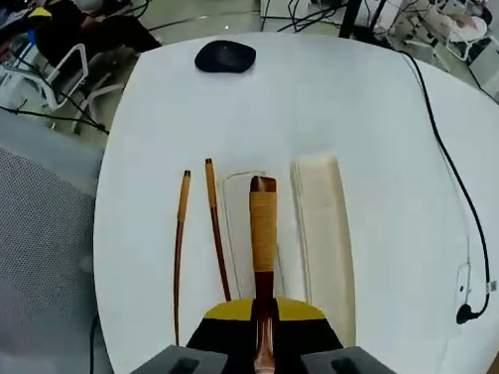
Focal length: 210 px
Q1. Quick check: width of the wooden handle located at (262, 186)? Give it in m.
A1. 0.015 meters, roughly.

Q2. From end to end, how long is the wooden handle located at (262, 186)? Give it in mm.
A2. Probably 56 millimeters.

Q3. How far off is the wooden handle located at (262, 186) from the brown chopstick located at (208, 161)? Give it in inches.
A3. Close to 5.8 inches.

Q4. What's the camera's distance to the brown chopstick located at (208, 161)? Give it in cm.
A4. Maybe 25.0 centimeters.

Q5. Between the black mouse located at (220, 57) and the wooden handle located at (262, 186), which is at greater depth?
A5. That would be the black mouse.

